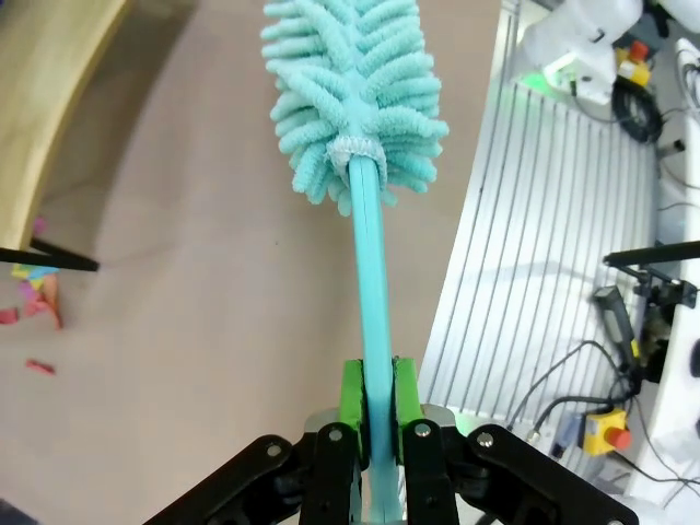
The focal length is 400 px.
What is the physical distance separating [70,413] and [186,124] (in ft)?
1.26

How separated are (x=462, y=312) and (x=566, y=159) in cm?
36.0

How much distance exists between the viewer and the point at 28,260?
25.9cm

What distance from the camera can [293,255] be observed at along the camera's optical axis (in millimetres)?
432

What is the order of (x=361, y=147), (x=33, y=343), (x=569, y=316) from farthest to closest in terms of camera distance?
(x=569, y=316) → (x=33, y=343) → (x=361, y=147)

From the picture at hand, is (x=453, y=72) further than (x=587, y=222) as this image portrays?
No

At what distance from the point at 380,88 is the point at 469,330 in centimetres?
53.4

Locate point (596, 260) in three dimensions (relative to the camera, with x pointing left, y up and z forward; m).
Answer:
(-0.457, 0.015, 0.654)

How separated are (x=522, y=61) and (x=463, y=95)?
306mm

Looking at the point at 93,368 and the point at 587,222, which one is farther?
the point at 587,222

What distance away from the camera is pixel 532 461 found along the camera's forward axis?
87mm

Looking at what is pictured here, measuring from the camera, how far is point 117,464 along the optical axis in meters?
0.39

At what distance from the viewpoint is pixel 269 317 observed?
42.5cm

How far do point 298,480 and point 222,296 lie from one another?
0.35 metres

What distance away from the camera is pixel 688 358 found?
1.832 feet

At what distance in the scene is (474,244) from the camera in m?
0.61

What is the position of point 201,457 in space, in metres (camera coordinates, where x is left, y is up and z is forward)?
(0.177, -0.220, 0.404)

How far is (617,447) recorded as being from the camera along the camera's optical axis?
539 millimetres

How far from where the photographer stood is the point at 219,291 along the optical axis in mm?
418

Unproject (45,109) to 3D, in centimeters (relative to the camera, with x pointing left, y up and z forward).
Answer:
(26.1, 13.4, 24.3)

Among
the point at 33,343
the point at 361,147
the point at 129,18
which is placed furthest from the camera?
the point at 129,18

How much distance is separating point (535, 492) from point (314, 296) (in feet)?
1.20
